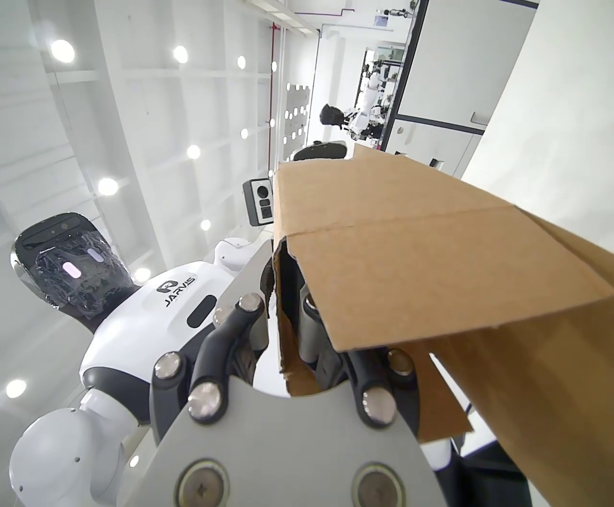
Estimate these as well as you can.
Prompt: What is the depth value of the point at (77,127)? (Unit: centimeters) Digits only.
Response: 234

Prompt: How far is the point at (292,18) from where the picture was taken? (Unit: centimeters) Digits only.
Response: 505

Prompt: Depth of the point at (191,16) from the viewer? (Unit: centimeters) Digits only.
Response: 335

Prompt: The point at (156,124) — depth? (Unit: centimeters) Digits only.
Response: 321

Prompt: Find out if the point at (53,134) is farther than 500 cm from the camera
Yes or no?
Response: no

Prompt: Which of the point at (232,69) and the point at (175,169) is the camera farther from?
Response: point at (232,69)

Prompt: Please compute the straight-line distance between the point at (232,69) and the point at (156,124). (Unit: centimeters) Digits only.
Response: 238

